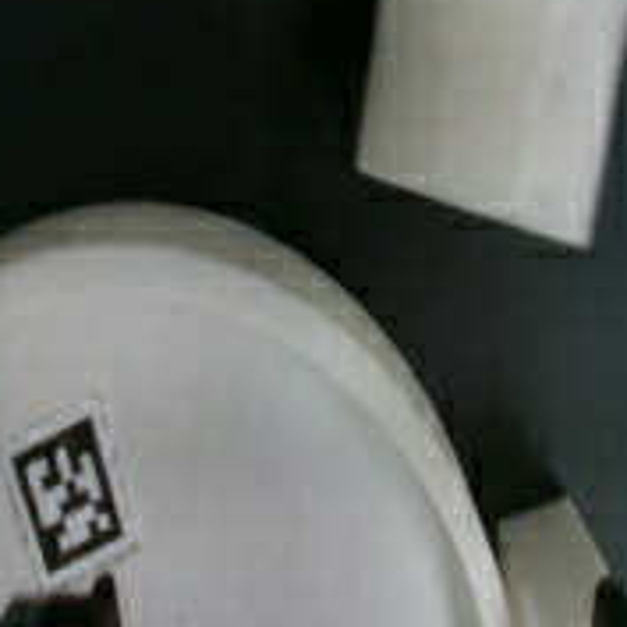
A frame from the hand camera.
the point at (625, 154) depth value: 13.8 cm
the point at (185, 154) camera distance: 12.8 cm
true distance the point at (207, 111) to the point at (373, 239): 4.3 cm
